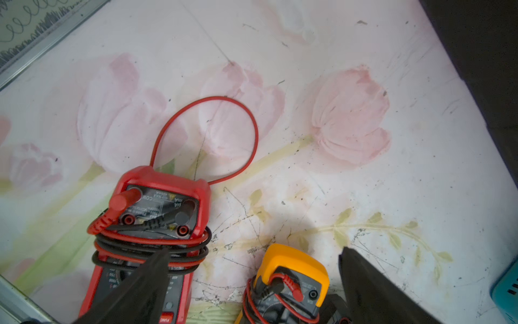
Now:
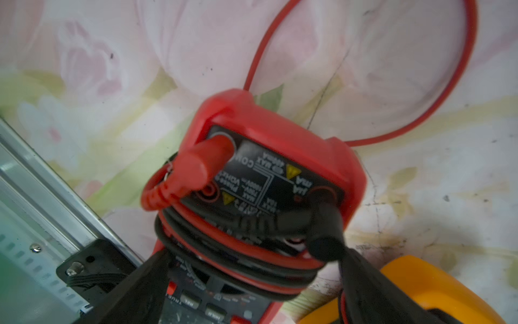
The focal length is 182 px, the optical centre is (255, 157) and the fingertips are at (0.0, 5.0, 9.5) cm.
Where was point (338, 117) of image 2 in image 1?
[209, 170]
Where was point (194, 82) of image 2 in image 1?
[117, 166]
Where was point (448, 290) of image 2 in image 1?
[283, 252]
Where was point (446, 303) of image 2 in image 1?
[283, 260]
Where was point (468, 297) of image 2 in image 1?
[297, 254]
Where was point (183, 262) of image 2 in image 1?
[114, 275]
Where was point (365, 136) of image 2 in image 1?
[223, 176]
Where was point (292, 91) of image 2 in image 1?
[180, 161]
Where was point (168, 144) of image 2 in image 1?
[99, 208]
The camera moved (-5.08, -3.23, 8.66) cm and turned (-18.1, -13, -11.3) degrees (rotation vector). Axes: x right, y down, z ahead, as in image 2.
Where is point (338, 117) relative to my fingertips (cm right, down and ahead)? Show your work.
In image 1: (209, 170)
Lens distortion: small
Without the rotation = (209, 170) rotated by (18.1, 13, 11.3) degrees = (255, 107)
Parallax in x = 255 - 338 = -83 px
Pixels from centre = 255 - 255 = 0 px
Depth = (focal length · move right - pixels from centre · move ahead) / parallax = (182 · (-5.08) - 0 · 8.66) / (-83) = (-924.56 - 0) / (-83) = -924.56 / (-83) = 11.1 cm
Right of the camera ≈ 5.0 cm
Down from the camera ≈ -2.3 cm
From the fingertips = (right, down, depth) - fingertips = (5.0, -2.3, 11.1) - (0.0, 5.0, 9.5) = (5.0, -7.3, 1.6) cm
Between the fingers? no
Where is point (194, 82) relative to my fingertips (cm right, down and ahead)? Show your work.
In image 1: (117, 166)
Lens distortion: small
Without the rotation = (117, 166) rotated by (18.1, 13, 11.3) degrees = (174, 88)
Parallax in x = 174 - 194 = -20 px
Pixels from centre = 174 - 255 = -81 px
Depth = (focal length · move right - pixels from centre · move ahead) / parallax = (182 · (-5.08) - (-81) · 8.66) / (-20) = (-924.56 - (-701.46)) / (-20) = -223.1 / (-20) = 11.2 cm
Right of the camera ≈ -3.8 cm
Down from the camera ≈ -4.3 cm
From the fingertips = (right, down, depth) - fingertips = (-3.8, -4.3, 11.2) - (0.0, 5.0, 9.5) = (-3.8, -9.3, 1.7) cm
Between the fingers? no
